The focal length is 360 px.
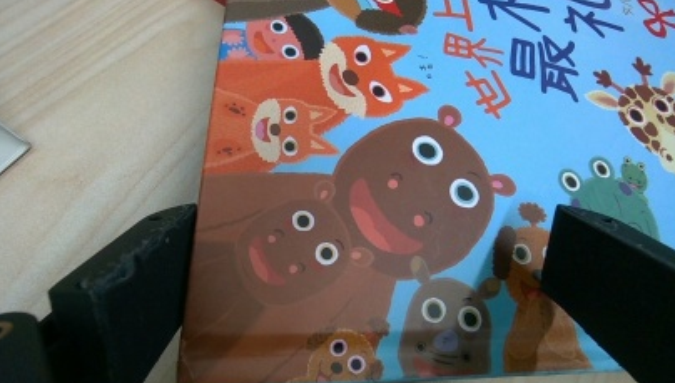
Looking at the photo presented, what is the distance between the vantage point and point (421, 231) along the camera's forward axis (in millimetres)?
87

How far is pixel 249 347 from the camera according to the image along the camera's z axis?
0.07 metres

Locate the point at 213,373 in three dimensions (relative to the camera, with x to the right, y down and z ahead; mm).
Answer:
(-24, 36, 70)

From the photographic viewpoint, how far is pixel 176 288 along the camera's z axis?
0.241 feet

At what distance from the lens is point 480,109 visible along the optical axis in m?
0.10

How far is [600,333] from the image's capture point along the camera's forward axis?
7.4 centimetres

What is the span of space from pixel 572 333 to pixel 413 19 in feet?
0.32

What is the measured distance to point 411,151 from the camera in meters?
0.09

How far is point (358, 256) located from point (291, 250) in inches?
0.60

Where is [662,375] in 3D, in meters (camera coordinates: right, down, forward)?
(0.057, 0.032, 0.063)

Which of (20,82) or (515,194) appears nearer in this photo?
(515,194)

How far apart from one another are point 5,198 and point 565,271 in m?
0.15

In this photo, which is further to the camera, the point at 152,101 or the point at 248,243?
the point at 152,101

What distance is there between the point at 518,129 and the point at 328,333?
0.253ft

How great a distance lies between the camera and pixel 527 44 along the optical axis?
4.70 inches

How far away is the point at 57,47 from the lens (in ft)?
0.42

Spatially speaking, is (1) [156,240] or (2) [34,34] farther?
(2) [34,34]

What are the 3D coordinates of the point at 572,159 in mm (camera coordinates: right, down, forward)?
(68, -9, 105)

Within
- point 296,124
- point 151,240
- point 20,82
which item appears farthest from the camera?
point 20,82

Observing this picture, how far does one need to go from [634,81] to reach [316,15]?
11.5 cm

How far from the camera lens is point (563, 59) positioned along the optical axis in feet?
0.40

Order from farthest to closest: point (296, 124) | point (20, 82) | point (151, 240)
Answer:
point (20, 82), point (296, 124), point (151, 240)

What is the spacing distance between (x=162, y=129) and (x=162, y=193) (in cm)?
2.4
